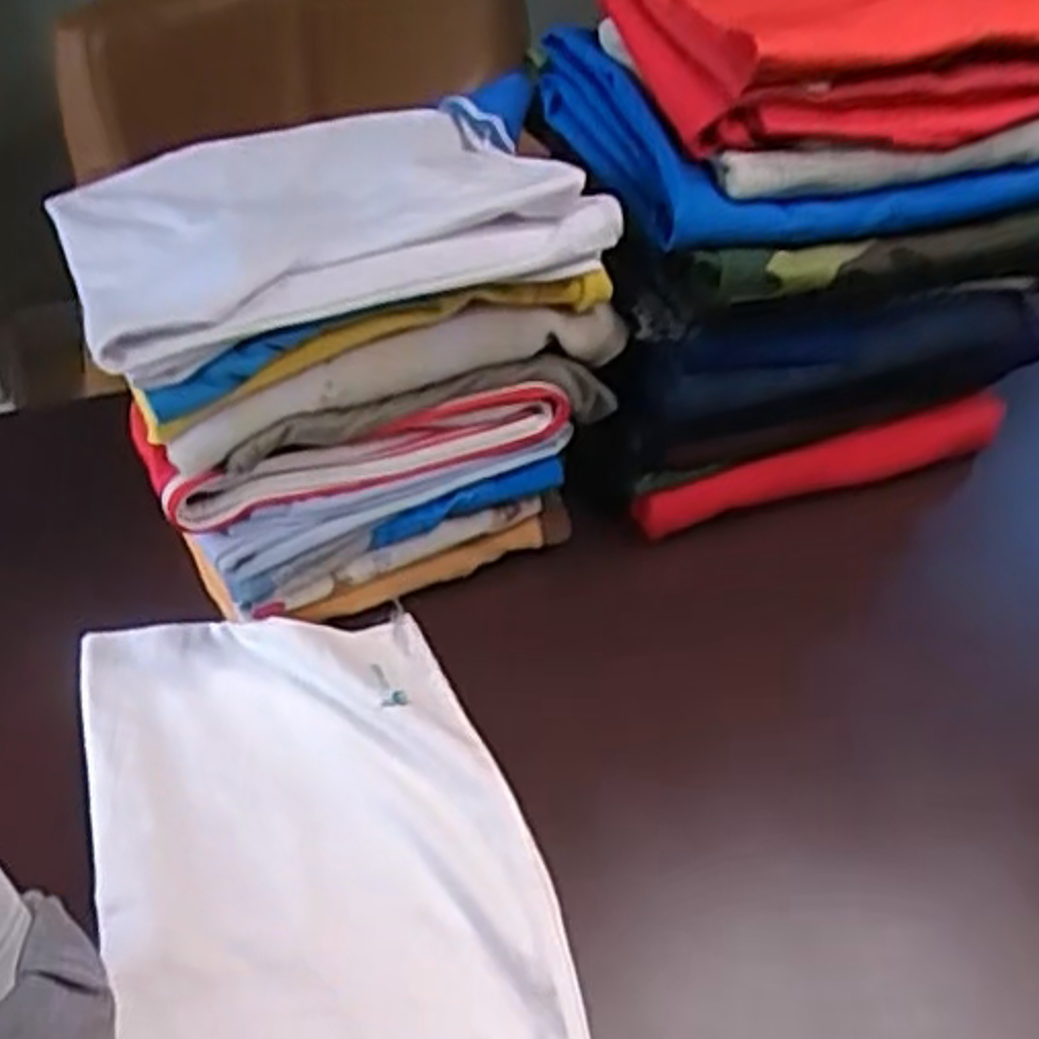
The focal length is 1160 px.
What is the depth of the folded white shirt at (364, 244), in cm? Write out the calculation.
Edges: (88, 350), (615, 201)
Physical size ≈ 32.2 cm
Size in pixels = √((615 - 88)² + (350 - 201)²) = 548 px
Distance = focal length · physical size / size in pixels = 1160 · 32.2 / 548 = 68.2 cm
